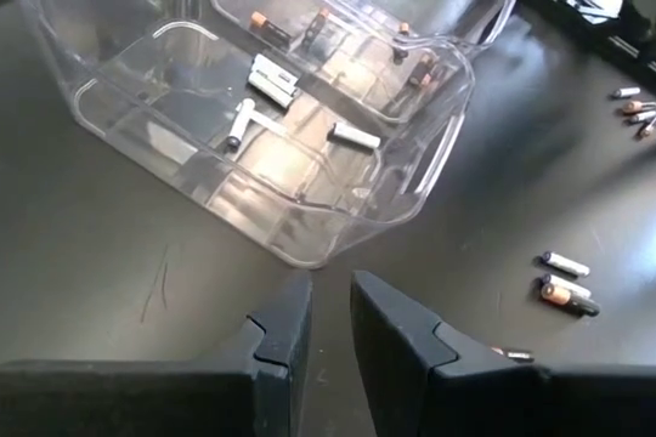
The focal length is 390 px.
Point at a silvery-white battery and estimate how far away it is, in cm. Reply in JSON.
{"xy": [256, 79], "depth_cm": 32.7}
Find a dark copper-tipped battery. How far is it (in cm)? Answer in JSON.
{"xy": [555, 295], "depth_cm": 31.9}
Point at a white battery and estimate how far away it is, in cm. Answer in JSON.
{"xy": [345, 132], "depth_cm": 33.3}
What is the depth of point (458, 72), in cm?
27.6
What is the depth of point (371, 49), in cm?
40.4
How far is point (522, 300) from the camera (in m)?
0.321
